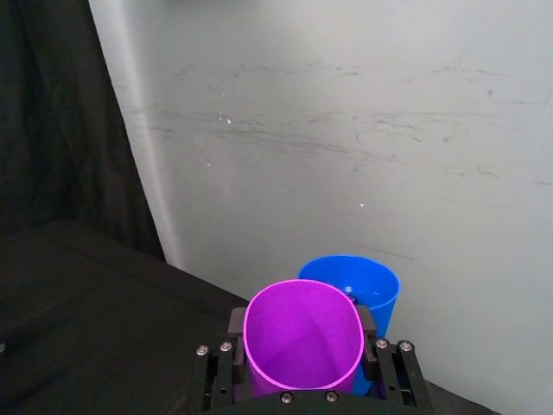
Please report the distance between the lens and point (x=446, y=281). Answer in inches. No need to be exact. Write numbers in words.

Twenty-four inches.

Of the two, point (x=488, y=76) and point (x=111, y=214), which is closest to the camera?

Point (x=488, y=76).

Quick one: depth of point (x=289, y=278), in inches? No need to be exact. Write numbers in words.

Thirty-three inches.

